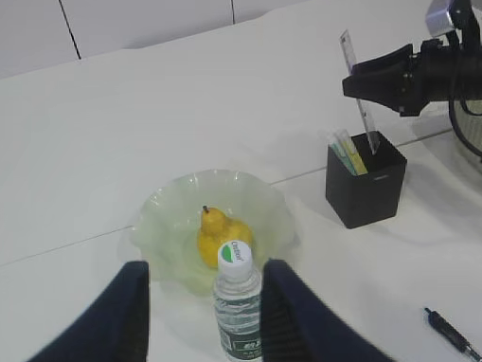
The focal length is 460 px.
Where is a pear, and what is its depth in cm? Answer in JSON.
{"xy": [219, 228], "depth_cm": 58.9}
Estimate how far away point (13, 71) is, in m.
1.137
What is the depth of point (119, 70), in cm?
109.1
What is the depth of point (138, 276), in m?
0.107
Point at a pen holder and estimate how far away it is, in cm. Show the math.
Pixel: (366, 198)
Endpoints: (326, 190), (405, 167)
Size in the image = sqrt((405 - 326)^2 + (190 - 167)^2) = 82 px
Actual size: about 11.7 cm
Distance from the camera = focal length * actual size / size in the image = 460 * 11.7 / 82 = 65.6 cm
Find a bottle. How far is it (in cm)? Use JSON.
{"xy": [238, 285], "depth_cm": 43.4}
